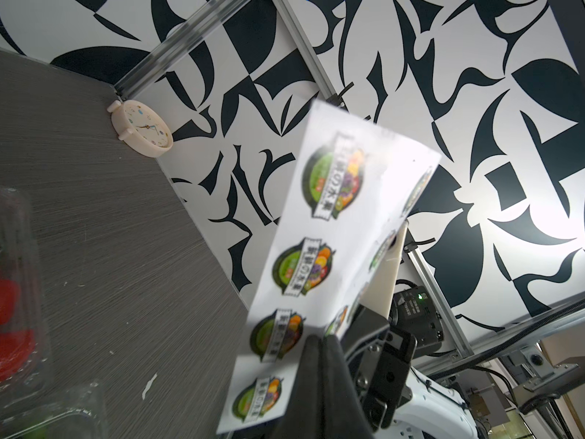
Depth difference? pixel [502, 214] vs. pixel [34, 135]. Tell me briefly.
The depth of pixel [502, 214] exceeds that of pixel [34, 135] by 10.5cm.
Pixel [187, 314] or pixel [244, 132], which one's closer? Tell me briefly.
Comparing pixel [244, 132] with pixel [187, 314], the nearer to the camera is pixel [187, 314].
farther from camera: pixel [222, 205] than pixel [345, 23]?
yes
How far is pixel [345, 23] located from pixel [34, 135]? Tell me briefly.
The vector from pixel [345, 23] to pixel [34, 135] has a length of 61.9cm.
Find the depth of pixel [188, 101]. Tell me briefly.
The distance from the camera to pixel [188, 101] is 67.6cm.
